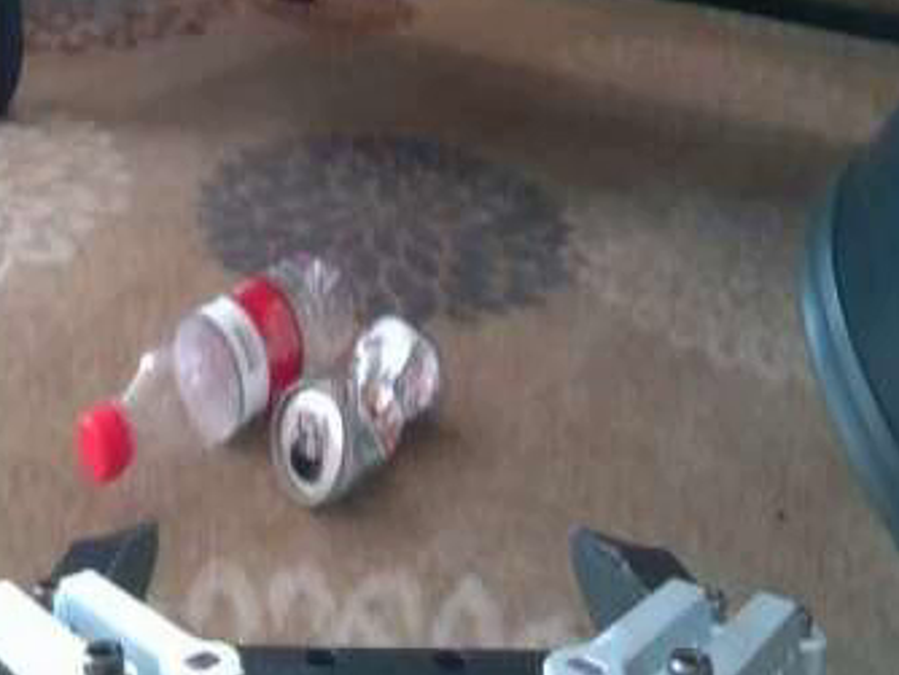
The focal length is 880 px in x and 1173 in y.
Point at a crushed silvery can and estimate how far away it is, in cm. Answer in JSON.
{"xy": [337, 431], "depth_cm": 50.5}
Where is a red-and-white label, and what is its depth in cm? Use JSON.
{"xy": [251, 318], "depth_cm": 54.6}
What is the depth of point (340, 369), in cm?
58.0
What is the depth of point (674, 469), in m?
0.56
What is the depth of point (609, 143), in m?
1.03
